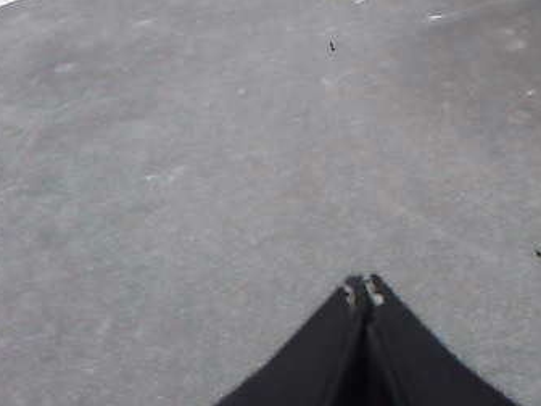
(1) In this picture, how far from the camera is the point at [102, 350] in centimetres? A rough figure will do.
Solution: 32 centimetres
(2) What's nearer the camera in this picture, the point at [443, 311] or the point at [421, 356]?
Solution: the point at [421, 356]
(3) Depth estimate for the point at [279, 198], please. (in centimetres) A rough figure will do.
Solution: 38 centimetres
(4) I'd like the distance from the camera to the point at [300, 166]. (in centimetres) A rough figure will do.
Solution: 40 centimetres
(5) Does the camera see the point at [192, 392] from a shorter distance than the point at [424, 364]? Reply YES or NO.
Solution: NO
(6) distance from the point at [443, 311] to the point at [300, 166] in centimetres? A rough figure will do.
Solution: 14 centimetres
